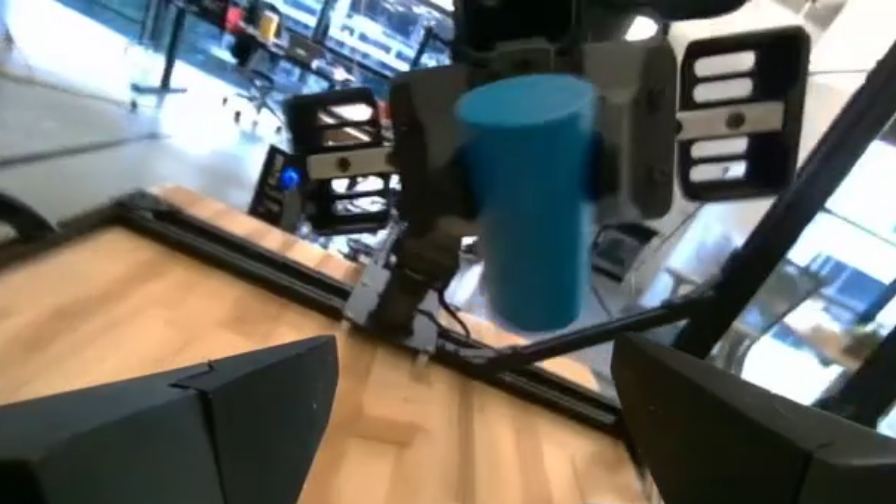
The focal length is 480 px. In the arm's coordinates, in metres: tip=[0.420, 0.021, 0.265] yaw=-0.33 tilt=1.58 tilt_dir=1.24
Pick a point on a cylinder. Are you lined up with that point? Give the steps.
Cylinder: pixel (525, 113)
Going straight down, the gripper lands at: (474, 356)
Offset right in the picture ≈ -0.014 m, after correcting for the viewing angle (in raw pixels, the point is right of the landing spot)
Offset up in the picture ≈ 0.007 m
Picture right, in the arm's axes = (cos(yaw), sin(yaw)) = (cos(-0.33), sin(-0.33)) = (0.946, -0.324)
Picture up, in the arm's axes = (-sin(yaw), cos(yaw)) = (0.324, 0.946)
Move = offset right × picture right + offset up × picture up = -0.014 × (0.946, -0.324) + 0.007 × (0.324, 0.946) = (-0.011, 0.011) m
Goal = tip + move = (0.420, 0.021) + (-0.011, 0.011) = (0.409, 0.032) m
Length of the move = √((-0.011)² + 0.011²) = 0.016 m
Lined up (within 0.02 m)? 0.016 < 0.02, so yes
